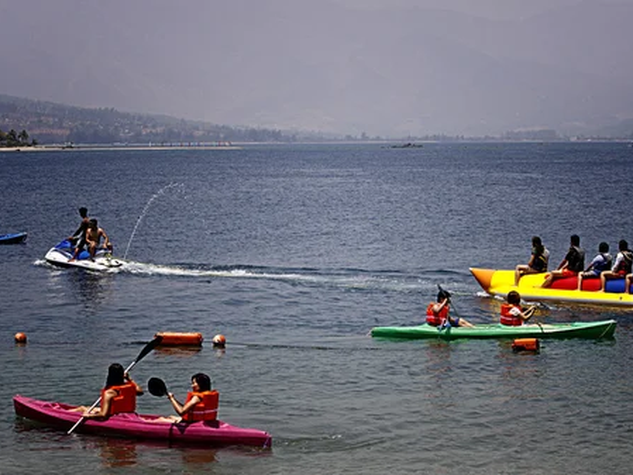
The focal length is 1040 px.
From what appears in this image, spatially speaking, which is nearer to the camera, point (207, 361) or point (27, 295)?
point (207, 361)

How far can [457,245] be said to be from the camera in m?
59.1

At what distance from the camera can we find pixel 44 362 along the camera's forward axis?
30.7 metres

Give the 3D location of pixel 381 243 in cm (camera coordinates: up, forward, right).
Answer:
(-33, 6119, 381)

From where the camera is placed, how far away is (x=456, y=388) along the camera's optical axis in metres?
27.6

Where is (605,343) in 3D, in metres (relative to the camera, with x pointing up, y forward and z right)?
(-3.29, 32.19, 8.99)

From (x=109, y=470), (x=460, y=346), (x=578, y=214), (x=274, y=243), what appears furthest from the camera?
(x=578, y=214)

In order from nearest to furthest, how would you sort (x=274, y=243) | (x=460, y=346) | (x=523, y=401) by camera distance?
(x=523, y=401) < (x=460, y=346) < (x=274, y=243)

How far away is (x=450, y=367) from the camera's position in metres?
29.7

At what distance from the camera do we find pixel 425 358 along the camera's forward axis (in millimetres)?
30676

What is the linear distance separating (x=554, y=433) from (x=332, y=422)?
5202 mm

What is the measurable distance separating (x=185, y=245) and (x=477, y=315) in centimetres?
2619

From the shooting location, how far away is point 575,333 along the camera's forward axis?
32.3 m

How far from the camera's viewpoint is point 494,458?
2235 cm

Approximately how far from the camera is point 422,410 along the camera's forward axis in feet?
84.3

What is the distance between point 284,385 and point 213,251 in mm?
29730

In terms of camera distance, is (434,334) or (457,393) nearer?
(457,393)

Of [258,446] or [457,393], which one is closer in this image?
[258,446]

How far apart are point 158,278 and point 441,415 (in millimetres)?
23475

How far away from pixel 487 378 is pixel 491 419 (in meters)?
3.51

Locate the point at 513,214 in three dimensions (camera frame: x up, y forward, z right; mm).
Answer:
(1716, 78921, 15016)

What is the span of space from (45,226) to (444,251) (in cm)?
3065

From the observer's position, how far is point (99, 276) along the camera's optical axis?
1852 inches
